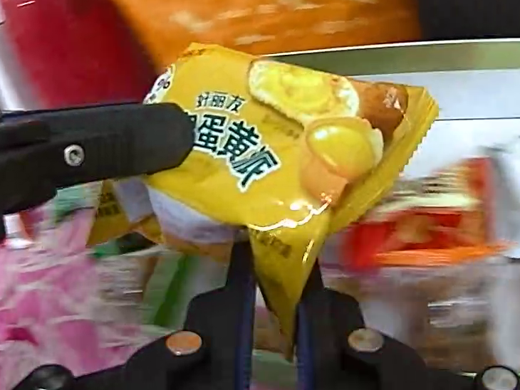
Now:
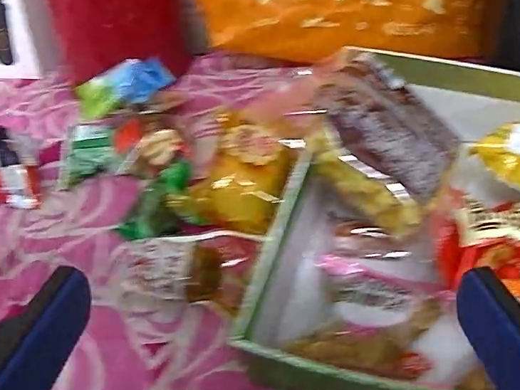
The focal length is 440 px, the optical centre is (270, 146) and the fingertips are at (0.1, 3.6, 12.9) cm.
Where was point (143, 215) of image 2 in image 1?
[110, 239]
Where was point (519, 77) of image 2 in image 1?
[434, 46]
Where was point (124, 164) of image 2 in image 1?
[93, 199]
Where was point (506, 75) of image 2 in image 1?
[419, 47]
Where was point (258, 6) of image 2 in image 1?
[192, 35]
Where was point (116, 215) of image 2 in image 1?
[91, 242]
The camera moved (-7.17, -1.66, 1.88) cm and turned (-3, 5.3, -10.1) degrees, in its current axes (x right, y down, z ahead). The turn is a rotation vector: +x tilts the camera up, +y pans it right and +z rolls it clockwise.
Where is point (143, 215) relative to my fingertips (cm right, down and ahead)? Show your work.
In image 1: (110, 239)
Lens distortion: too large to triangulate
Depth ≈ 26.0 cm
Right of the camera ≈ -7.8 cm
Down from the camera ≈ 4.2 cm
From the fingertips = (right, down, depth) − fingertips = (-7.8, 4.2, 26.0) − (0.1, 3.6, 12.9) = (-7.9, 0.6, 13.1) cm
Between the fingers? no
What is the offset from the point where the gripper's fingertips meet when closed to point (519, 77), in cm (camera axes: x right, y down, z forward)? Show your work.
In image 1: (434, 46)
Lens distortion: too large to triangulate
Depth ≈ 25.5 cm
Right of the camera ≈ 16.5 cm
Down from the camera ≈ -4.6 cm
From the fingertips = (right, down, depth) − fingertips = (16.5, -4.6, 25.5) − (0.1, 3.6, 12.9) = (16.4, -8.2, 12.6) cm
Between the fingers? no
